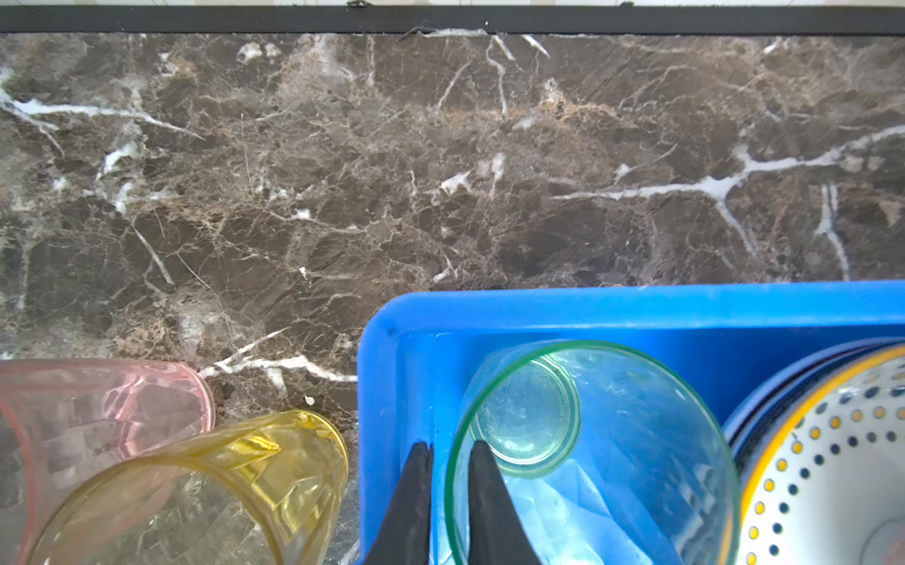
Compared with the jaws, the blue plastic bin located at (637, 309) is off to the right.
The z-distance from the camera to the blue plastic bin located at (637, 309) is 9.3 cm.
